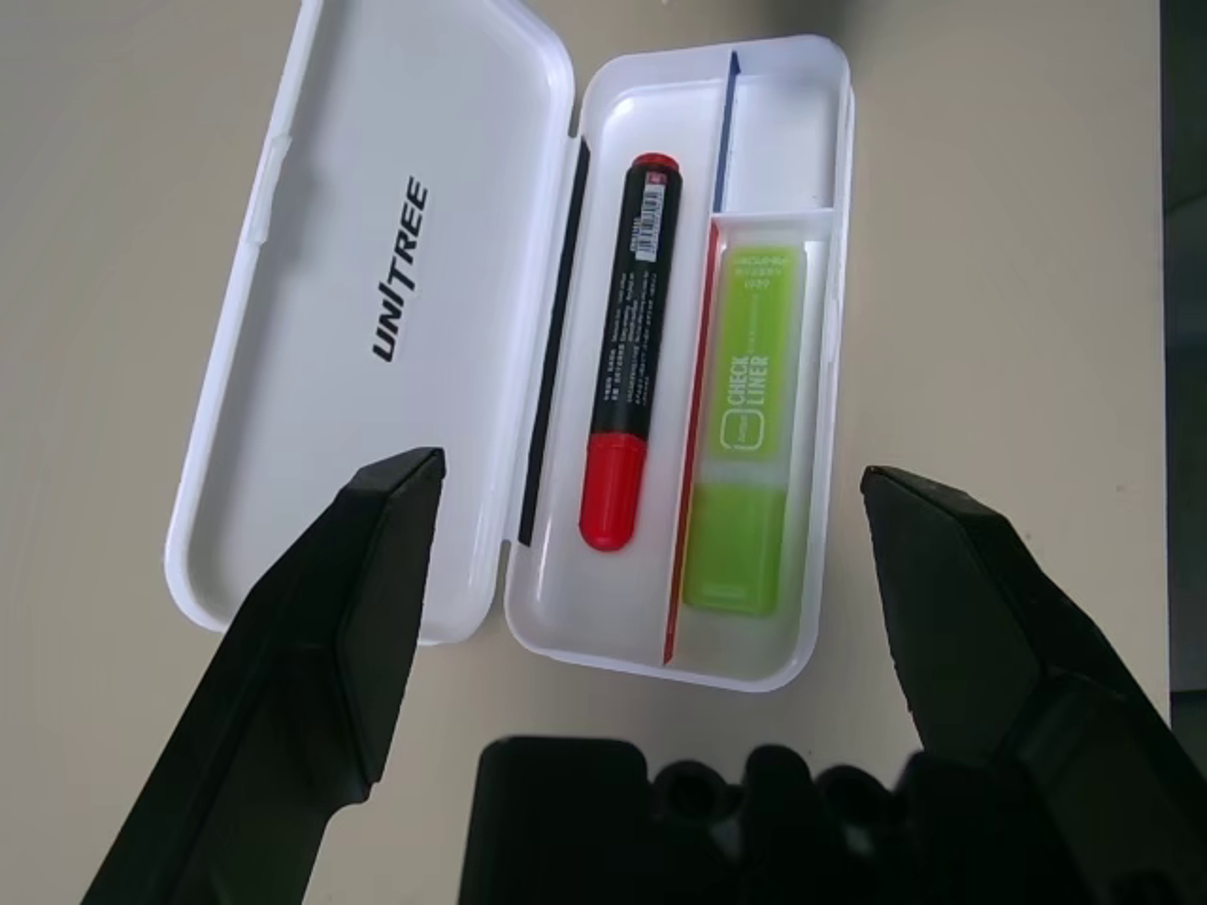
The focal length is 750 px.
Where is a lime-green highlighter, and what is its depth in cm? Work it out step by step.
Position in the image: (744, 442)
Edge pixels: (728, 610), (761, 246)
Size in pixels = sqrt((761 - 728)^2 + (610 - 246)^2) = 365 px
True size ≈ 10.6 cm
Distance from the camera = focal length * true size / size in pixels = 750 * 10.6 / 365 = 21.8 cm
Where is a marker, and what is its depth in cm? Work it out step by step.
Position in the image: (651, 180)
Edge pixels: (603, 551), (656, 153)
Size in pixels = sqrt((656 - 603)^2 + (551 - 153)^2) = 402 px
True size ≈ 12.5 cm
Distance from the camera = focal length * true size / size in pixels = 750 * 12.5 / 402 = 23.3 cm
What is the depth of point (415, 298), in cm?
20.9
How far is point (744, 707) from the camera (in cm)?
19.8
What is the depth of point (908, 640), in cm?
10.2
